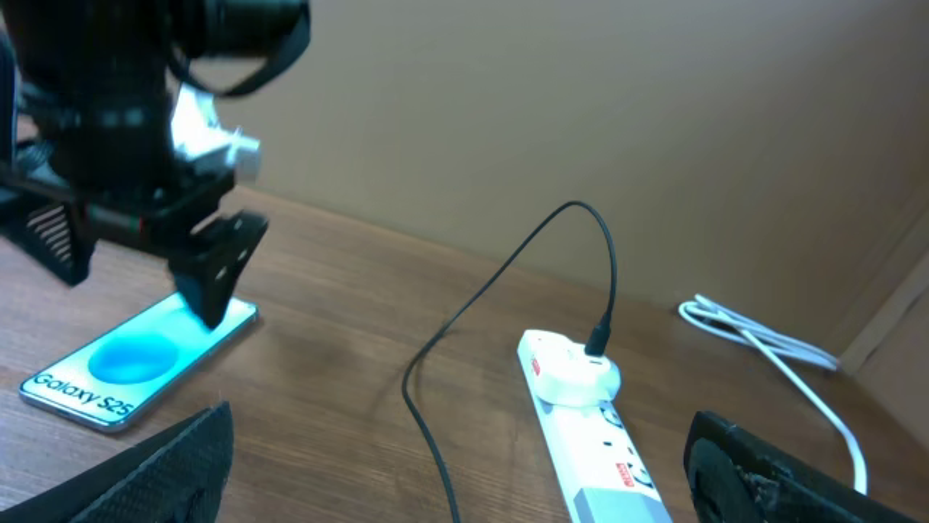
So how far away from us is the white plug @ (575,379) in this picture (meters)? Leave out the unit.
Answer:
0.361
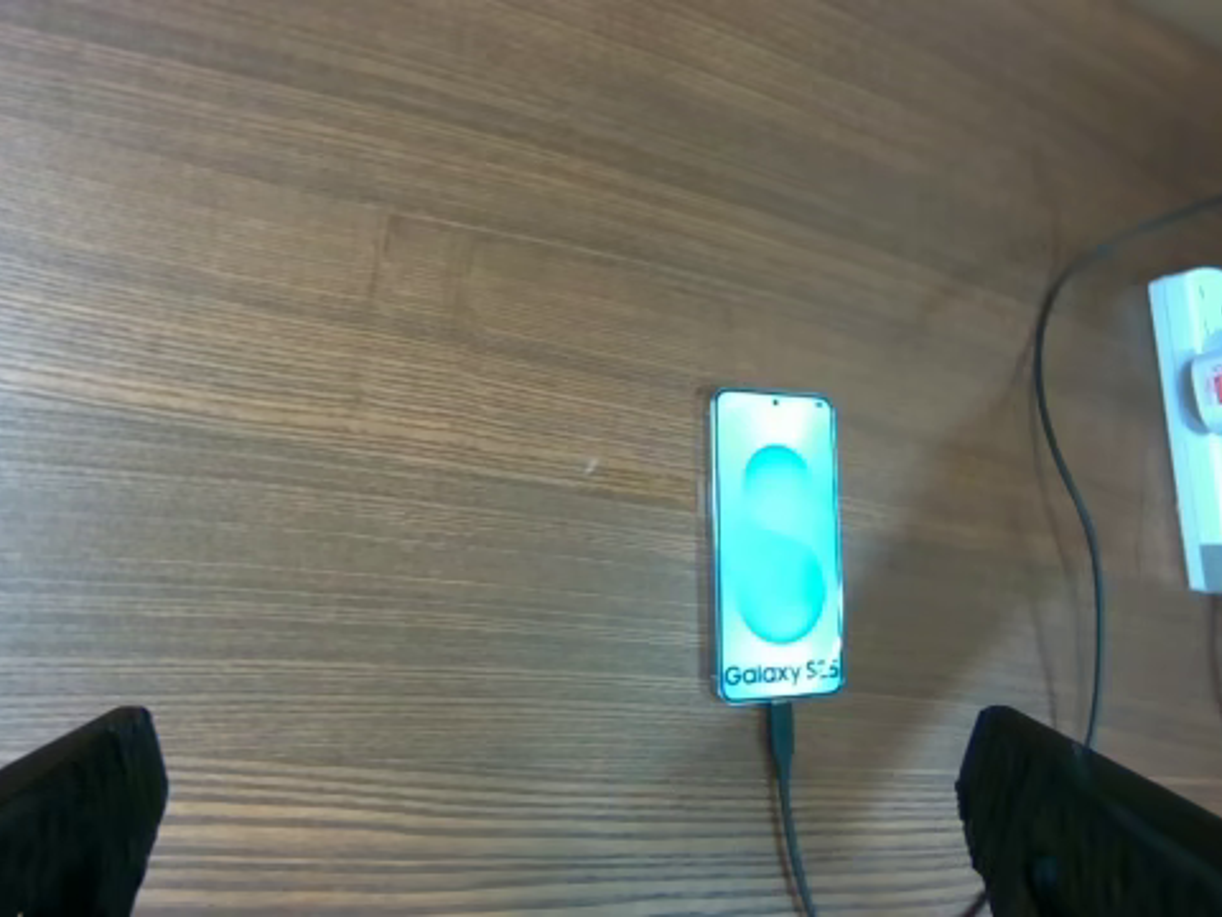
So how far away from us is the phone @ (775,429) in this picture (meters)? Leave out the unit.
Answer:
0.398
